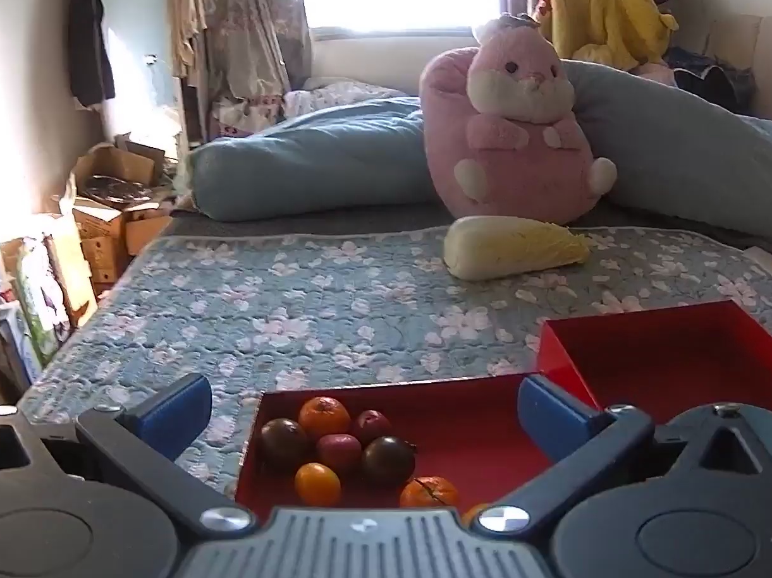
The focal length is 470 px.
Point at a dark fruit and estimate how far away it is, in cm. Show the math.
Position in the image: (388, 460)
Edge pixels: (362, 461), (415, 461)
Apparent span = 415 − 362 = 53 px
True span ≈ 3.8 cm
Depth = focal length × true span / apparent span = 470 × 3.8 / 53 = 33.7 cm
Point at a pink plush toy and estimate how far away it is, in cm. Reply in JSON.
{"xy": [508, 146], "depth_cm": 70.2}
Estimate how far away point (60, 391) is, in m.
0.440
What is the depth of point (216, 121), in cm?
216.1
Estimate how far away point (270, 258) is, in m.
0.702
